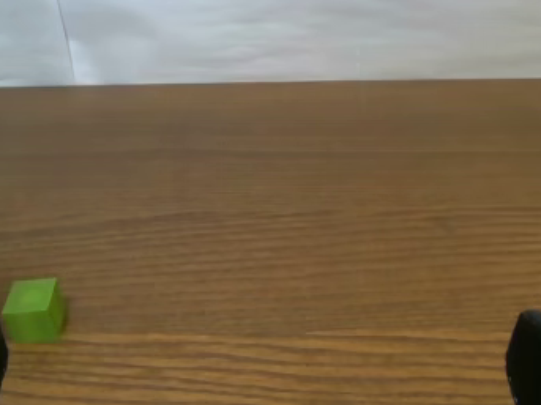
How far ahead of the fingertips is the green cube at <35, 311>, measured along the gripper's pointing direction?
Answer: Approximately 14.8 centimeters.
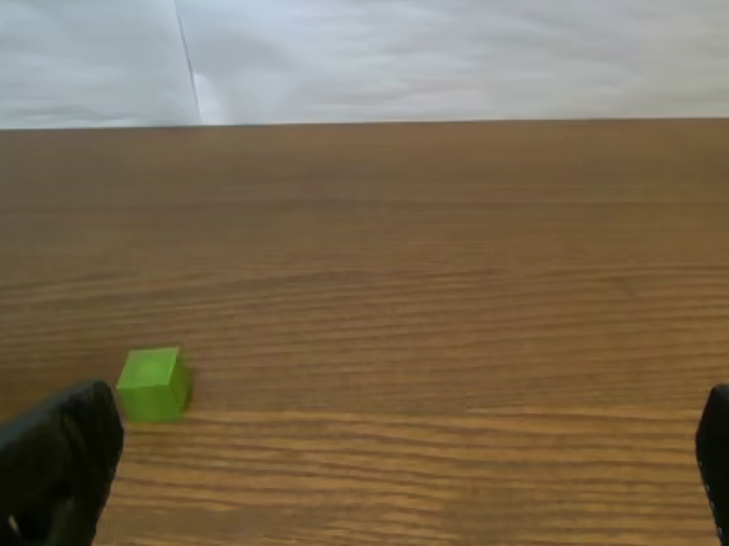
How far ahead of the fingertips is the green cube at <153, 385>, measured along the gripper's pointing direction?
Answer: Approximately 14.8 centimeters.
